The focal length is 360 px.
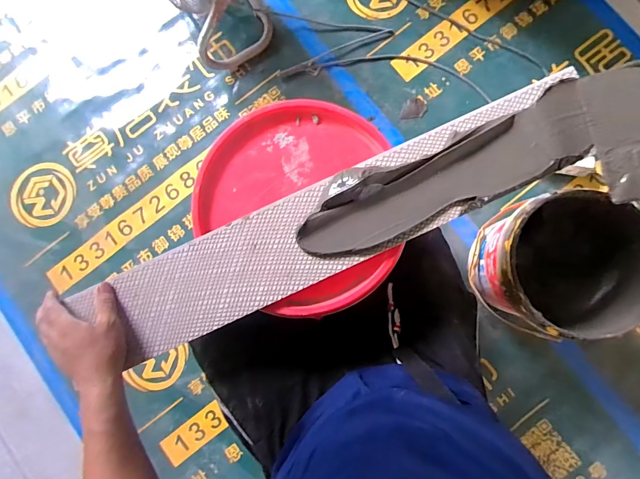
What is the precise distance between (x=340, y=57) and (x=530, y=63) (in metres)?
0.450

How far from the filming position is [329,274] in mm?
483

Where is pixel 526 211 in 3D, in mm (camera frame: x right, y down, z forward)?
(345, -47, 596)

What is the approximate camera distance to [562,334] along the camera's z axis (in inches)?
23.09

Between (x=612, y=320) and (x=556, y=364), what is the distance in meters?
0.232

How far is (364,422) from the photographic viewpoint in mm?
421

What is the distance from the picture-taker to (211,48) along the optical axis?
89.2 centimetres

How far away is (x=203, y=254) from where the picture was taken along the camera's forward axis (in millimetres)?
489

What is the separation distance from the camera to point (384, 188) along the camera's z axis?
48.0 cm

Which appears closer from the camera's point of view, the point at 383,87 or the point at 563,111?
the point at 563,111

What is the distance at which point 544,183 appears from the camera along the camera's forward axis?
0.816 meters

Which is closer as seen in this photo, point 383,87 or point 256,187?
point 256,187

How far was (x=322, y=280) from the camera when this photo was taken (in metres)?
0.483

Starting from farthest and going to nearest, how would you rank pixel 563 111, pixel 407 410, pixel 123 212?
pixel 123 212 → pixel 563 111 → pixel 407 410

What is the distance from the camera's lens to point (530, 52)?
2.803 feet

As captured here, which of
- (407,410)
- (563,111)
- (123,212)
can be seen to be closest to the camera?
(407,410)

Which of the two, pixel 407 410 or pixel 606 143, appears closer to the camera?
pixel 407 410

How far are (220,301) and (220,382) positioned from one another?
0.439 feet

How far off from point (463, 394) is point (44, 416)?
40.24 inches

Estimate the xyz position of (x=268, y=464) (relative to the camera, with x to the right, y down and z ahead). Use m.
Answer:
(-0.074, 0.324, 0.517)

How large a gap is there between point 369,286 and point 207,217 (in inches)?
10.00

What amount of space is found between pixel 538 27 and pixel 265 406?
3.403 feet

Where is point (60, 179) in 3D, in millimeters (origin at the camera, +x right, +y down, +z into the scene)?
(-651, -150, 892)
